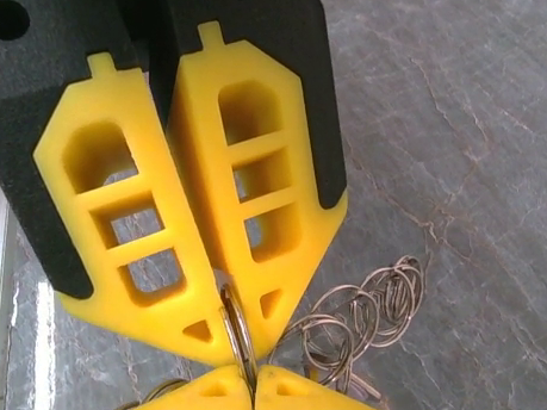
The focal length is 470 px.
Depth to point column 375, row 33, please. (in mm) 376
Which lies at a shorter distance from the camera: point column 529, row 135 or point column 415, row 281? point column 415, row 281
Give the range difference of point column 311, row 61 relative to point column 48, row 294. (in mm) -157
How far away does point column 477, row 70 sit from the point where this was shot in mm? 363
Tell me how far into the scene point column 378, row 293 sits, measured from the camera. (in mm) 260
